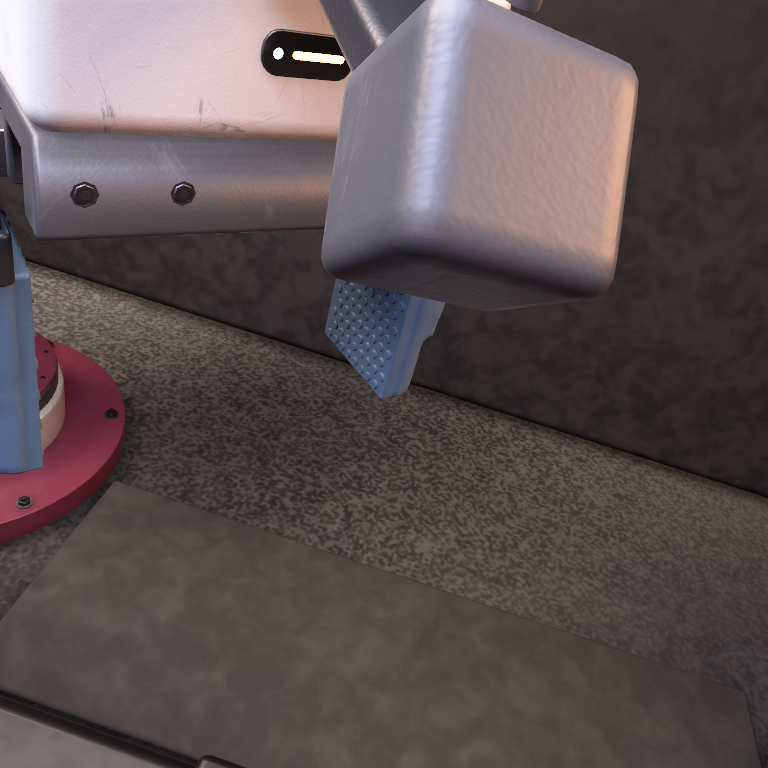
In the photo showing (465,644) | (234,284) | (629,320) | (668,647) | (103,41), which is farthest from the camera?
(234,284)

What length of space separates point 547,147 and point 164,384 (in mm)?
1551

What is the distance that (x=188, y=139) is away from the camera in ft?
0.424

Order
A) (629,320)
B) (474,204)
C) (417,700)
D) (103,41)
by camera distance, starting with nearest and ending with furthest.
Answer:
(474,204), (103,41), (417,700), (629,320)

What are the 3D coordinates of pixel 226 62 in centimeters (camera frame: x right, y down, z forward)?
(-2.7, -5.6, 12.4)

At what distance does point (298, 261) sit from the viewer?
1611 mm

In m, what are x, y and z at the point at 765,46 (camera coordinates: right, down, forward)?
(0.644, -0.570, 1.200)

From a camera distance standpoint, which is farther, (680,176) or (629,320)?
(629,320)

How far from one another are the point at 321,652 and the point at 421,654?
0.159 meters

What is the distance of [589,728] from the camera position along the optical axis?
108.0 centimetres

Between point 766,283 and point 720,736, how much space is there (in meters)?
0.840

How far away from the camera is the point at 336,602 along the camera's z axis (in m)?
1.160

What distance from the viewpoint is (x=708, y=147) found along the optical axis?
4.271 feet

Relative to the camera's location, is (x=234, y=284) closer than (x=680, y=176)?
No

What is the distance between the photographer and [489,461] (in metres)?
1.573

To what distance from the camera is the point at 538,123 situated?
63 millimetres

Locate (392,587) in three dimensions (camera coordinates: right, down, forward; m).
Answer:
(0.014, 0.346, 1.210)

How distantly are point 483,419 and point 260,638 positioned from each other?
808mm

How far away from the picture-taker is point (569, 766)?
1024 millimetres

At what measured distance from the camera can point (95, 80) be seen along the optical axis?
0.376 feet

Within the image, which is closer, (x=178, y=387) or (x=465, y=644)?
(x=465, y=644)

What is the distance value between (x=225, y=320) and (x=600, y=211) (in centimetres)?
173.1

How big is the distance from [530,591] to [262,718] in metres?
0.545
